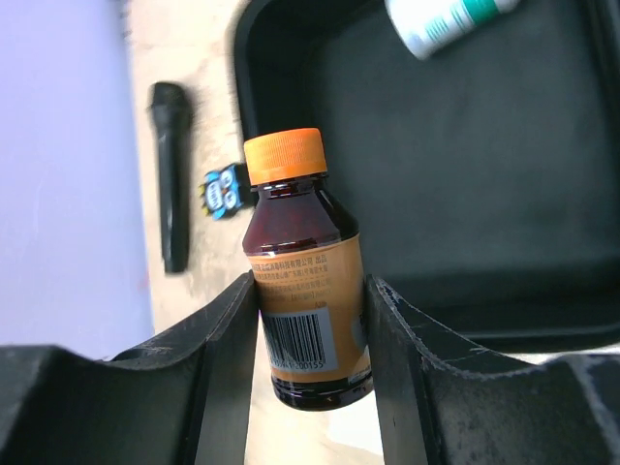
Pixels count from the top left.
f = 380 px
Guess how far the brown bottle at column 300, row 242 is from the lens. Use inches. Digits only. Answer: 5
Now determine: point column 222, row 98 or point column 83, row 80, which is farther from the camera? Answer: point column 83, row 80
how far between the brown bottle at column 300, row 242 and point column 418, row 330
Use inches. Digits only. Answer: 2
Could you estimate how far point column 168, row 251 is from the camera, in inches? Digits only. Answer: 19
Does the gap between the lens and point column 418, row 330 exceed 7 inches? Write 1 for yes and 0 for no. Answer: 0
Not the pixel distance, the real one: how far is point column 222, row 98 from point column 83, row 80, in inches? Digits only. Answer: 11
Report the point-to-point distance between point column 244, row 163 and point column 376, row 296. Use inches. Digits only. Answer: 13
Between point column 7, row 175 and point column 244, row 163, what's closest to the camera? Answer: point column 244, row 163
